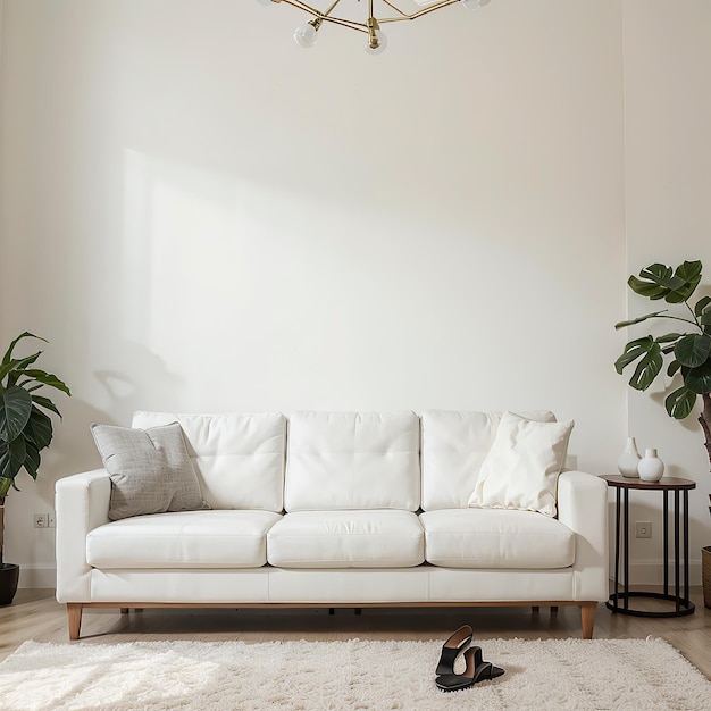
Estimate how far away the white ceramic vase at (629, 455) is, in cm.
390.0
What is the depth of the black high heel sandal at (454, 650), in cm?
271.9
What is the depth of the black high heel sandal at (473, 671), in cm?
266.0
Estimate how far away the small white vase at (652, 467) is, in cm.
372.9
